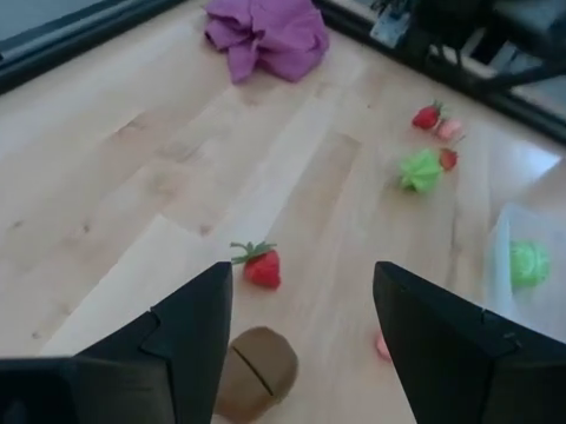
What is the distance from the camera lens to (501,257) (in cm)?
40.1

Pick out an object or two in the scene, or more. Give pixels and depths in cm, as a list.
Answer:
- kiwi (258, 371): 23.9 cm

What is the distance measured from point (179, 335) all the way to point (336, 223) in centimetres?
35.0

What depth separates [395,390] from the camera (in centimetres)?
30.8

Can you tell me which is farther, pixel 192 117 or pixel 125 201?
pixel 192 117

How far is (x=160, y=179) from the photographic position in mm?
369

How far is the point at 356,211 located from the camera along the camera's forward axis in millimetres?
426

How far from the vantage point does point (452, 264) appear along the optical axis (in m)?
0.420

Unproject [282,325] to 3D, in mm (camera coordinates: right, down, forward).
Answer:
(-1, 94, 313)

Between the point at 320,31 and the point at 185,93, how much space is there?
268 mm

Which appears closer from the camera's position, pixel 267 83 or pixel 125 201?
pixel 125 201

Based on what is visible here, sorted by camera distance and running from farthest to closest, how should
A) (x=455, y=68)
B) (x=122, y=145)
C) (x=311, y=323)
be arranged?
(x=455, y=68) → (x=122, y=145) → (x=311, y=323)

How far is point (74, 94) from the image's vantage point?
40.5 cm

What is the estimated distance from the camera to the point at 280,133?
470 millimetres

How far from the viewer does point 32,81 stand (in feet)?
1.298

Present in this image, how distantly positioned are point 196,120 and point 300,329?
0.263 m

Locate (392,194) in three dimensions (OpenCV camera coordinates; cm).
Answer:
(13.1, -2.0, 46.3)

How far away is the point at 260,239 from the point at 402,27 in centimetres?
58.0
